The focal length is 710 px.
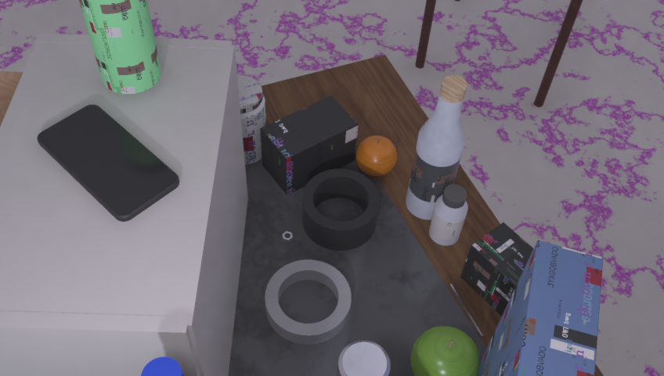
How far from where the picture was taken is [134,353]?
0.600 m

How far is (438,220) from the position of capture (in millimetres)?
936

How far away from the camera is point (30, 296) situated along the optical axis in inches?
22.99

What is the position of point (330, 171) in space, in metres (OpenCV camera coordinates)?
(-0.003, -0.022, 0.979)

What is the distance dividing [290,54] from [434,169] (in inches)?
54.90

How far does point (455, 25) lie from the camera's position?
2344 mm

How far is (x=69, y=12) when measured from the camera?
2310mm

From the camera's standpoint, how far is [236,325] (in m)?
0.881

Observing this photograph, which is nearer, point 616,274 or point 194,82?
point 194,82

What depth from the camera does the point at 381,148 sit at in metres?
1.002

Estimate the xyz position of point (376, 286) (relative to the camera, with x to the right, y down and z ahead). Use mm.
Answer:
(58, 128, 924)

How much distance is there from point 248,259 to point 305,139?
0.181 m

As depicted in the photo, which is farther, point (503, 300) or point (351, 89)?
point (351, 89)

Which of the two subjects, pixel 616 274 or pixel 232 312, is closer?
pixel 232 312

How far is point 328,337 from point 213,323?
0.688 feet

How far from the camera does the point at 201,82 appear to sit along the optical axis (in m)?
0.749

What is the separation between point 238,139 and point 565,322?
1.465ft
